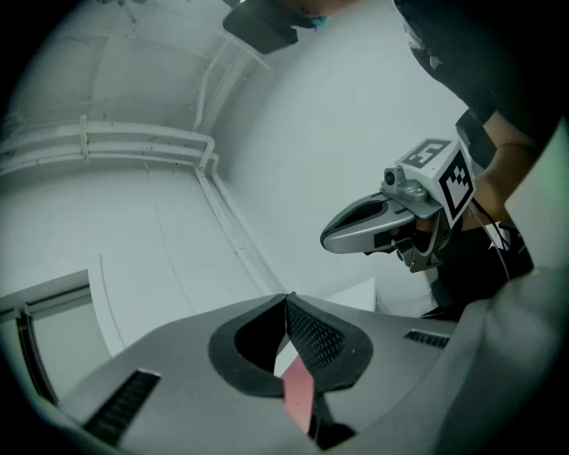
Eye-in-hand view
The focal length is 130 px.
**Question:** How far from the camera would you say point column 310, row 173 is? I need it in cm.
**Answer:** 117.1 cm.

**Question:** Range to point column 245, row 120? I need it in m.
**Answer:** 1.514 m.

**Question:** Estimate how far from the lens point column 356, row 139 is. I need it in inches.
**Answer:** 36.3 in.

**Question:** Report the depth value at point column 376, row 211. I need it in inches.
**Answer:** 6.4 in.

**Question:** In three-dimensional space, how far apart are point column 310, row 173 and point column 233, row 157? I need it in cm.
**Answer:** 120.1 cm.

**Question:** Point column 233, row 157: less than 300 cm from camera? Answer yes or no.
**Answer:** Yes.

